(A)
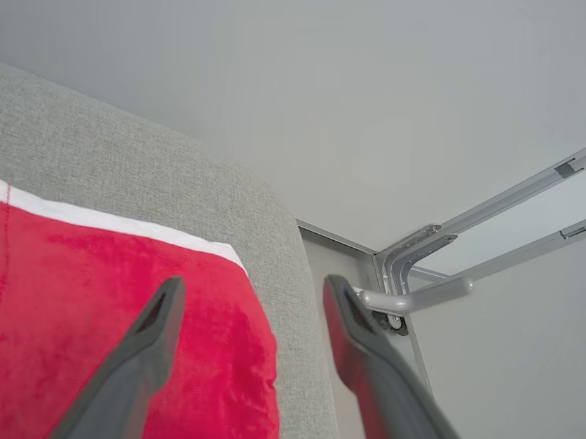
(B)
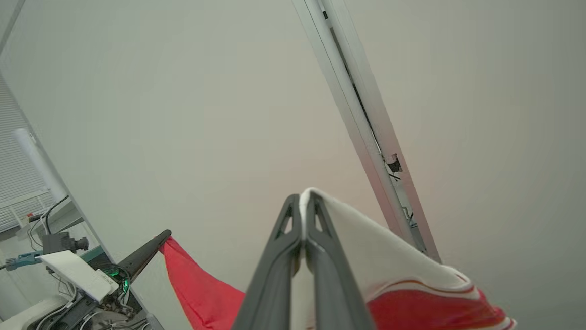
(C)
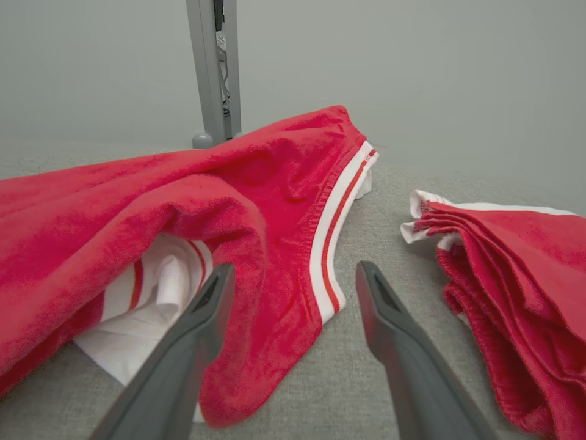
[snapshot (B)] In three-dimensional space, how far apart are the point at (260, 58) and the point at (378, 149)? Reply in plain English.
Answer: Roughly 26.7 cm.
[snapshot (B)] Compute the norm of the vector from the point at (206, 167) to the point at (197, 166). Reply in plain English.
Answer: That's roughly 2.9 cm.
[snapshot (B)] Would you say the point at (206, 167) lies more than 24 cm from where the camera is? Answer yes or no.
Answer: yes
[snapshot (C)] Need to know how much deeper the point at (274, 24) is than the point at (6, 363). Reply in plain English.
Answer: 35.0 cm farther.
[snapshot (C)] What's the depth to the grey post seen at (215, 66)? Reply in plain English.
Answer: 48.1 cm.
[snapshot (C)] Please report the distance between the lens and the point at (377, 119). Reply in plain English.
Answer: Somewhere near 53.3 cm.
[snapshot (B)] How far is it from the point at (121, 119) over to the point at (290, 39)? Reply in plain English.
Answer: My estimate is 51.0 cm.
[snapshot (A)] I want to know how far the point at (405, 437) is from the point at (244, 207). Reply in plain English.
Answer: Best guess: 22.0 cm.
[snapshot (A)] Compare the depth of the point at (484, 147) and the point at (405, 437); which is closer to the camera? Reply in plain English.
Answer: The point at (405, 437) is in front.
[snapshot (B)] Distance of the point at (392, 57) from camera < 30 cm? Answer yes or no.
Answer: no
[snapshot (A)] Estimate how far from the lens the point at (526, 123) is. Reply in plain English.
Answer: The point at (526, 123) sits about 60.6 cm away.
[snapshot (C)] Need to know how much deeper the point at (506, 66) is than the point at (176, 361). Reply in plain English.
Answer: The gap is 39.8 cm.
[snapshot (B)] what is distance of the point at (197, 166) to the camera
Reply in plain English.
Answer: Around 59.6 cm.
